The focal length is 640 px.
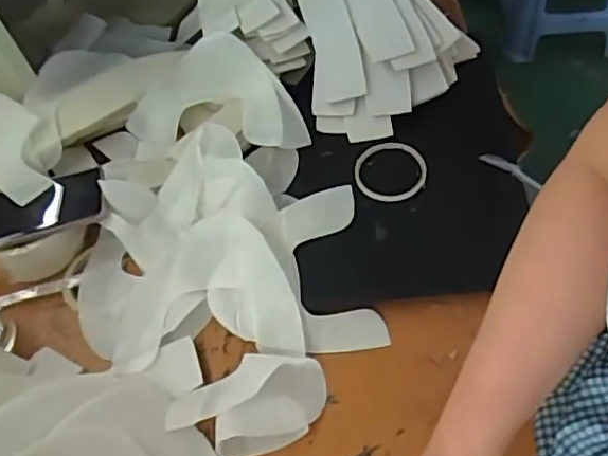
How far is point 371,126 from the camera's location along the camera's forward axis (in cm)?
76.9

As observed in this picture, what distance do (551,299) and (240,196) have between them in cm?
38.7

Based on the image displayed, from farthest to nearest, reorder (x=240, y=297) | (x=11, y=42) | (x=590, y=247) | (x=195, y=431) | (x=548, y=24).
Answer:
1. (x=548, y=24)
2. (x=11, y=42)
3. (x=240, y=297)
4. (x=195, y=431)
5. (x=590, y=247)

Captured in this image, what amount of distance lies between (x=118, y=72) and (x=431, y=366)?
531 millimetres

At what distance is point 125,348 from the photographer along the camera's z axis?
2.247 feet

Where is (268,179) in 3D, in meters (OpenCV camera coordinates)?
(-0.040, -0.059, 0.766)

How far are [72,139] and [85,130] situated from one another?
0.058 feet

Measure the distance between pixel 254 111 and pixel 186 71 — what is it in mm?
114

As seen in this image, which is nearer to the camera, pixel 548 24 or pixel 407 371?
pixel 407 371

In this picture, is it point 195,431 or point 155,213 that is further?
point 155,213

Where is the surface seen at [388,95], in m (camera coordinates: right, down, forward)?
(0.102, -0.160, 0.754)

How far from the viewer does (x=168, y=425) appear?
613mm

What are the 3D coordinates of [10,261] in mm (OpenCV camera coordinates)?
(-304, 33, 722)

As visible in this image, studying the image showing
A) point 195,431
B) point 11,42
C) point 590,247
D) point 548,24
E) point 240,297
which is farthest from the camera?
point 548,24

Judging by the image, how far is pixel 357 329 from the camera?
65.8cm

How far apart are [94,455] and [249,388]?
0.139 meters

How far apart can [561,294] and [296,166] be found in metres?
0.435

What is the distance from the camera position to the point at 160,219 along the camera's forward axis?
0.719m

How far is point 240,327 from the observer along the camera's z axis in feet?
2.201

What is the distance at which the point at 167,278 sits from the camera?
2.305ft

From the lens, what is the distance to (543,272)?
0.395m

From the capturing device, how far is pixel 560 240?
15.34 inches

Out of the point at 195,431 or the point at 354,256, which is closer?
the point at 195,431
